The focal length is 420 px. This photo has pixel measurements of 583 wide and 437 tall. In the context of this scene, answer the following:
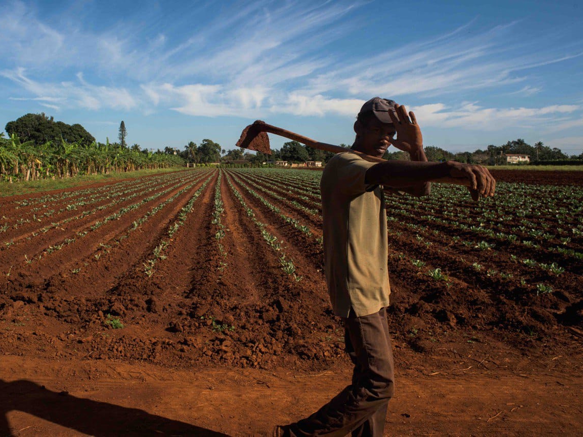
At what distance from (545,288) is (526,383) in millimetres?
2702

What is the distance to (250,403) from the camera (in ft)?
10.8

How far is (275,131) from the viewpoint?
122 inches

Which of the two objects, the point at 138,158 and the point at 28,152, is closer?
the point at 28,152

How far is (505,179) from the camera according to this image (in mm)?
34054

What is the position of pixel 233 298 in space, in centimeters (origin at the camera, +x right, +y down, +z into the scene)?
(-86, 117, 618)

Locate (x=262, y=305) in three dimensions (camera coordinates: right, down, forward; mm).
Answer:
(-404, 1194, 5782)

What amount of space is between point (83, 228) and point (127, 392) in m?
9.01

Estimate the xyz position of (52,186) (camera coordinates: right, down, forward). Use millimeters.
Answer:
(-14583, -1955, 25239)

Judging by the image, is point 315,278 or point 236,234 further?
point 236,234

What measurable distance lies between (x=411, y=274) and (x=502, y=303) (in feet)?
5.51

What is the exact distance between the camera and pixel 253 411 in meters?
3.16

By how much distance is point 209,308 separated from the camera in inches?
217

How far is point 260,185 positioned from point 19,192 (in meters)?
15.6

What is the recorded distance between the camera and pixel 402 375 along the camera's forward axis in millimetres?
3911

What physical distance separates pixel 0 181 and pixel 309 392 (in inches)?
1112

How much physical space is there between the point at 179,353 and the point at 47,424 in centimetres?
152

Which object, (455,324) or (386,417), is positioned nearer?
(386,417)

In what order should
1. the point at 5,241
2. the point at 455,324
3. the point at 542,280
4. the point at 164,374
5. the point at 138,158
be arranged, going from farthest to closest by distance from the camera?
the point at 138,158
the point at 5,241
the point at 542,280
the point at 455,324
the point at 164,374

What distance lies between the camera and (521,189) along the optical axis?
79.9ft

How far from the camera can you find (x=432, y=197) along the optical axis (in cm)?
1878

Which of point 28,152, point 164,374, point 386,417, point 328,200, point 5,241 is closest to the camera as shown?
point 328,200

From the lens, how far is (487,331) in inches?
199
